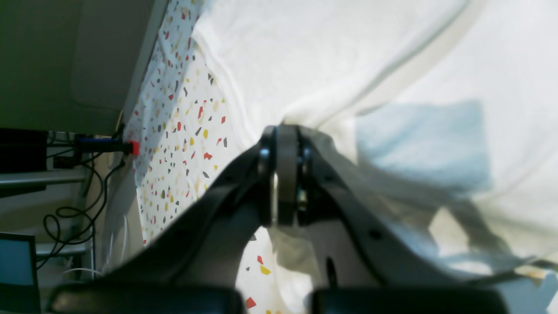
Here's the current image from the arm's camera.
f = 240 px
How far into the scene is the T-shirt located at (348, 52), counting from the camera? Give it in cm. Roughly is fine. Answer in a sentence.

The T-shirt located at (348, 52) has a depth from the camera of 15cm.

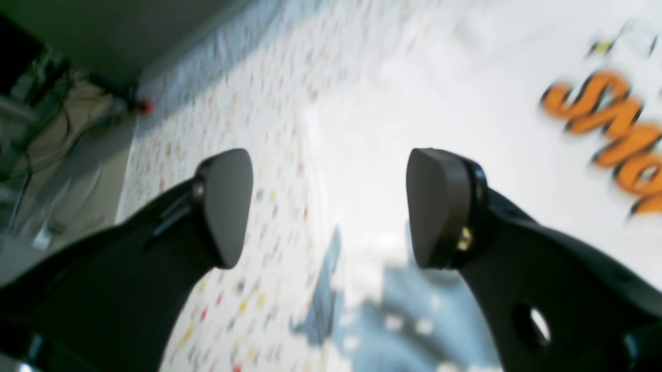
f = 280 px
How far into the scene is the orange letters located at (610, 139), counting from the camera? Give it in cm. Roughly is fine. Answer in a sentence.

The orange letters located at (610, 139) has a depth from the camera of 22cm.

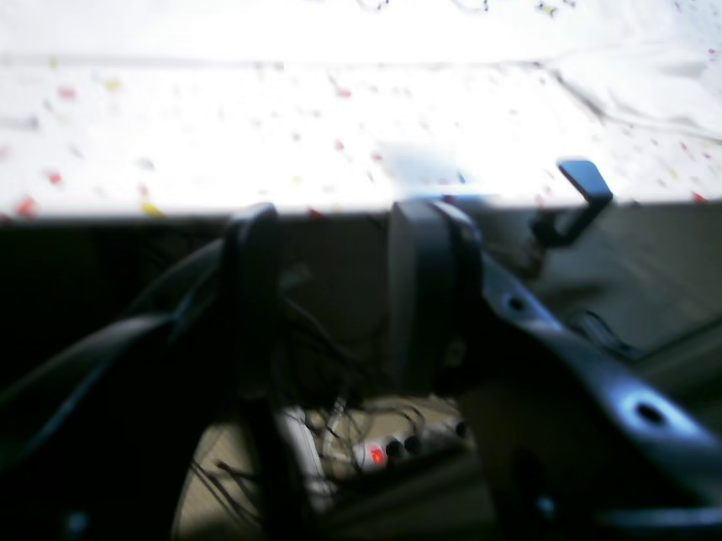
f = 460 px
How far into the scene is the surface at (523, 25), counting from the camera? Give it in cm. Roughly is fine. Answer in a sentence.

The surface at (523, 25) has a depth from the camera of 45cm.

